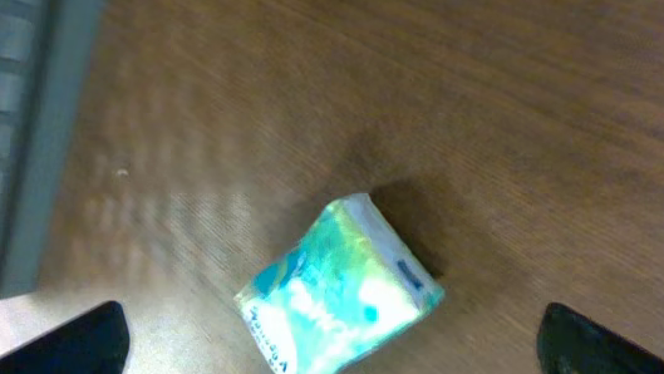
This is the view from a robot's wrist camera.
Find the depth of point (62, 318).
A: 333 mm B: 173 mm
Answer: A
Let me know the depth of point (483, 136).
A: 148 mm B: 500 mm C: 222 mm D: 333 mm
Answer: A
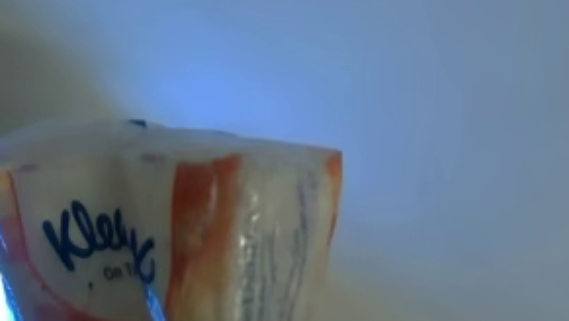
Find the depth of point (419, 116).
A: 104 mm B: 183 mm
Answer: B
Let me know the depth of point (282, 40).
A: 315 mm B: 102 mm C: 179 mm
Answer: C
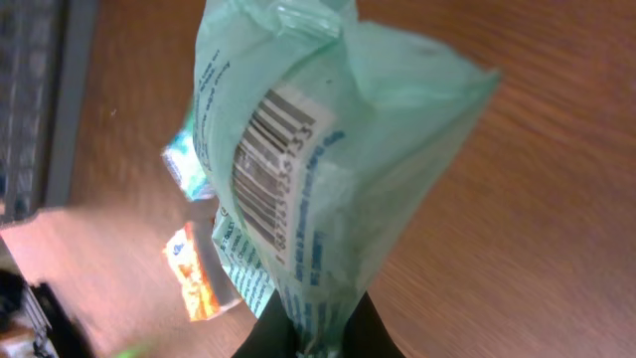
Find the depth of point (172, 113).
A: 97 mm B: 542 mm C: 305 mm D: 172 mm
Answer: C
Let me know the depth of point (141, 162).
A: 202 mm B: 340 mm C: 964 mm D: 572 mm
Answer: B
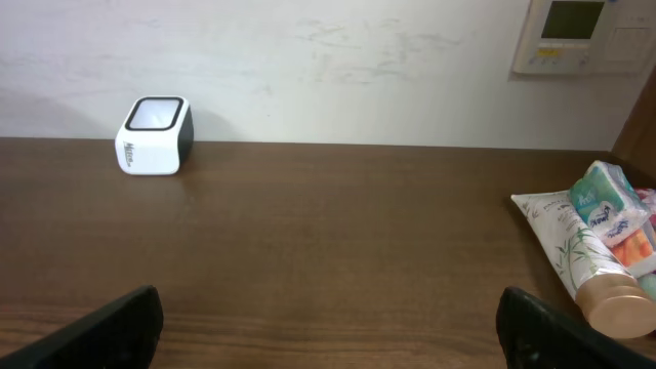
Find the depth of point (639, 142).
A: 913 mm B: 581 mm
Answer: B
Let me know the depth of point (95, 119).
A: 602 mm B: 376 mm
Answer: A
